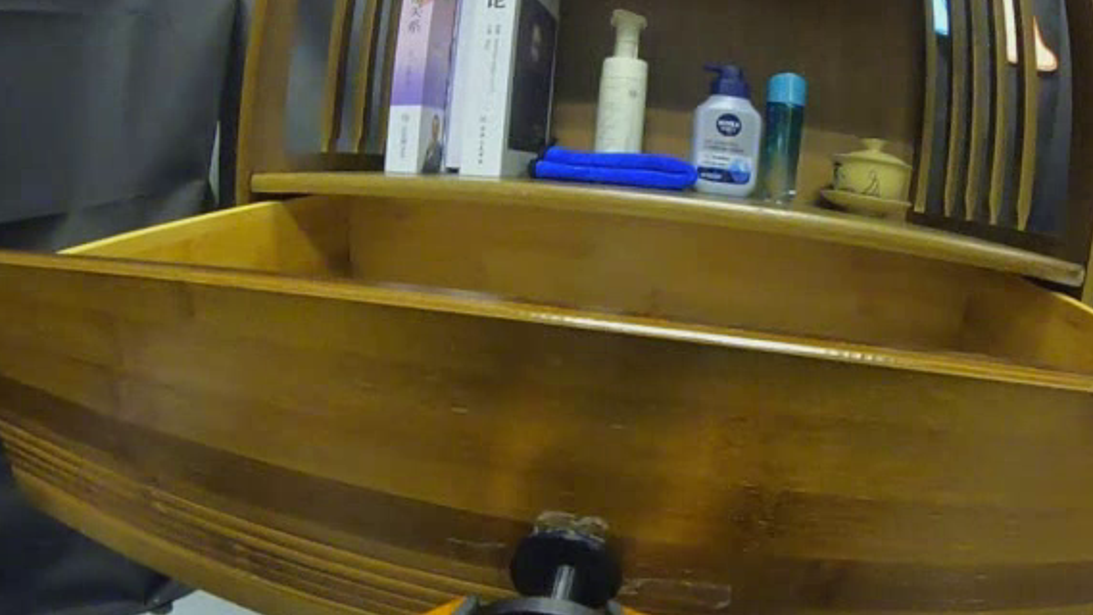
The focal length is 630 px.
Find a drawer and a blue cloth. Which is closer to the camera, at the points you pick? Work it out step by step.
Drawer: at (640, 473), depth ≈ 14.4 cm
Blue cloth: at (615, 168), depth ≈ 50.2 cm
Depths: 14.4 < 50.2
Answer: drawer
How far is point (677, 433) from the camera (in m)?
0.138
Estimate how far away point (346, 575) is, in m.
0.172
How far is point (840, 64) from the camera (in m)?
0.572
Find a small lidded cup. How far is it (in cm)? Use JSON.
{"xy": [869, 173], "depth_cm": 51.7}
